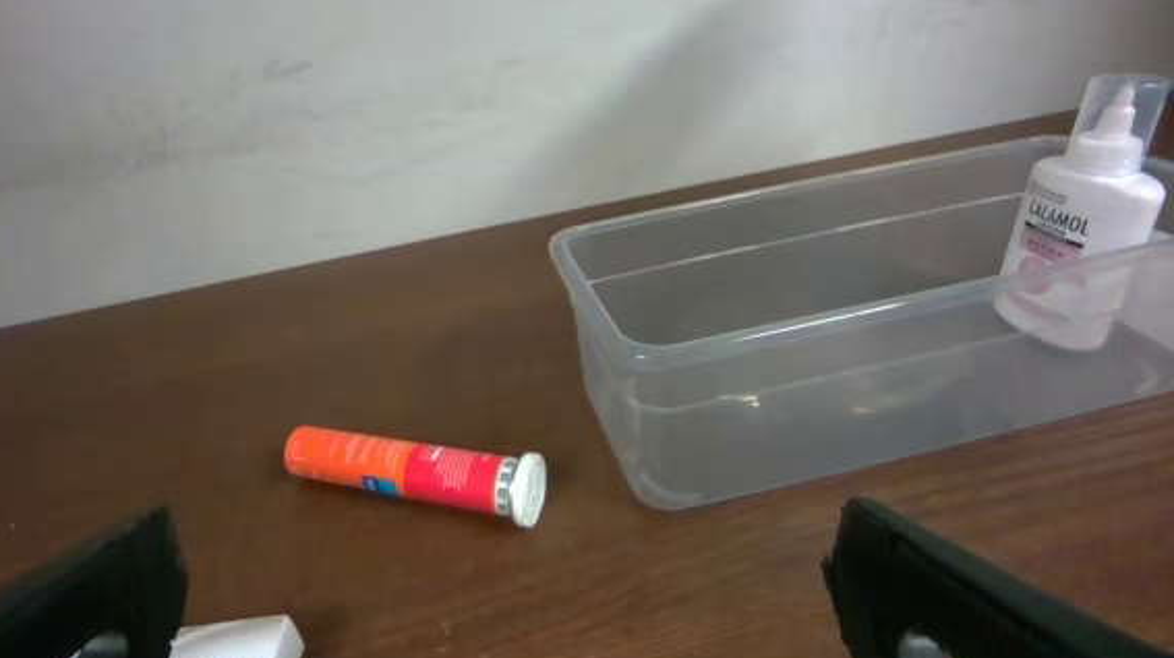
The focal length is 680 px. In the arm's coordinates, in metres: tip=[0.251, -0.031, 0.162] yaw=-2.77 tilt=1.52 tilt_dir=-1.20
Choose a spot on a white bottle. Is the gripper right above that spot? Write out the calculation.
White bottle: at (1088, 210)
Going straight down, the gripper lands: below the image
Gap right in the image: about 0.278 m
Gap up in the image: about 0.242 m
Image right, in the arm's axes = (cos(yaw), sin(yaw)) = (cos(-2.77), sin(-2.77)) = (-0.932, -0.363)
Image up, in the arm's axes = (-sin(yaw), cos(yaw)) = (0.363, -0.932)
Move = gap right * image right + gap up * image up = 0.278 * (-0.932, -0.363) + 0.242 * (0.363, -0.932) = (-0.171, -0.326) m
Goal = tip + move = (0.251, -0.031) + (-0.171, -0.326) = (0.080, -0.357) m
Distance to move = sqrt((-0.171)^2 + (-0.326)^2) = 0.368 m
Lined up (within 0.02 m)? 0.368 >= 0.02, so no
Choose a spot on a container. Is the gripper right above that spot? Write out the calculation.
Container: at (804, 352)
Going straight down, the gripper lands: below the image
Gap right in the image: about 0.107 m
Gap up in the image: about 0.157 m
Image right, in the arm's axes = (cos(yaw), sin(yaw)) = (cos(-2.77), sin(-2.77)) = (-0.932, -0.363)
Image up, in the arm's axes = (-sin(yaw), cos(yaw)) = (0.363, -0.932)
Move = gap right * image right + gap up * image up = 0.107 * (-0.932, -0.363) + 0.157 * (0.363, -0.932) = (-0.043, -0.185) m
Goal = tip + move = (0.251, -0.031) + (-0.043, -0.185) = (0.208, -0.216) m
Distance to move = sqrt((-0.043)^2 + (-0.185)^2) = 0.190 m
Lined up (within 0.02 m)? 0.190 >= 0.02, so no
